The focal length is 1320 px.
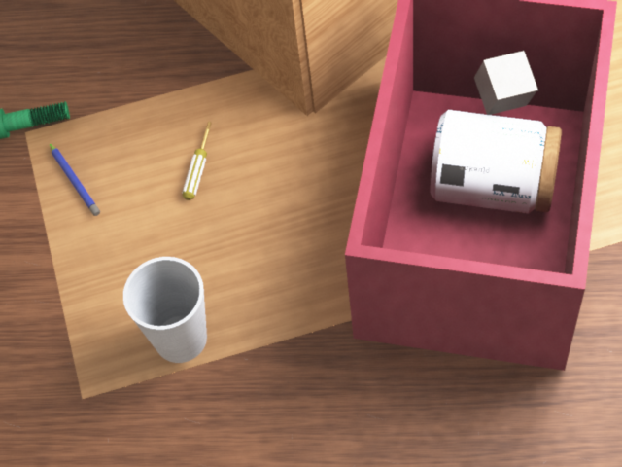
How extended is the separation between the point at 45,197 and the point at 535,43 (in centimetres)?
52.0

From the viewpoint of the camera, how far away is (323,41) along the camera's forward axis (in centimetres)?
129.8

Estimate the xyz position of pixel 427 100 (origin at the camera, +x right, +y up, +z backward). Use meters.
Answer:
(0.122, 0.139, -1.378)

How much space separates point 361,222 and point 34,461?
384 millimetres

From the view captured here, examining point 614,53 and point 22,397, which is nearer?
point 22,397

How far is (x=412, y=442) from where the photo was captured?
3.944ft

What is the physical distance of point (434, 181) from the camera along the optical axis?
1.258 m

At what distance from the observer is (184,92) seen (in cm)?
140.8

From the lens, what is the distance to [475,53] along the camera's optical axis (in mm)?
1308

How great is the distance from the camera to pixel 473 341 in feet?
3.966

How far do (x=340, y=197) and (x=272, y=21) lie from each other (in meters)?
0.188

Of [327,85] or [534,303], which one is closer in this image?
[534,303]

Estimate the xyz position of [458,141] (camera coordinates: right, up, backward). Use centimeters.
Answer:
(13.9, 8.7, -124.6)

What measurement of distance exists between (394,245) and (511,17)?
0.248 m

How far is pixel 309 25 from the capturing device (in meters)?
1.260

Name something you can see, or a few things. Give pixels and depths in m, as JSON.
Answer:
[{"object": "cube", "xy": [505, 83], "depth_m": 1.241}, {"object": "cup", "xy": [168, 304], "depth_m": 1.256}]

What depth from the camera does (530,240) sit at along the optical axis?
1.289 metres

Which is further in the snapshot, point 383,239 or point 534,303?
point 383,239
